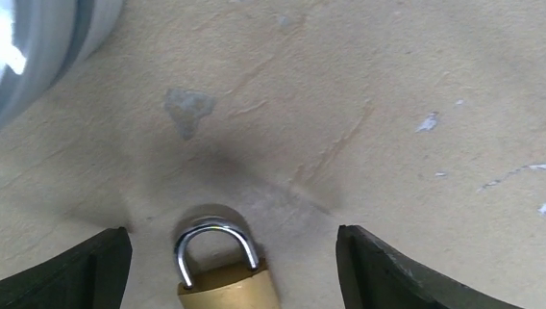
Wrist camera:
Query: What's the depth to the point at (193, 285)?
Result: 16.0 centimetres, roughly.
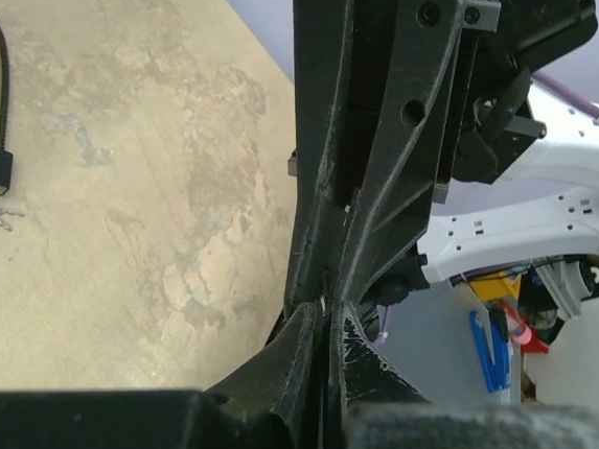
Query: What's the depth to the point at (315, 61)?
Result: 16.7 centimetres, roughly.
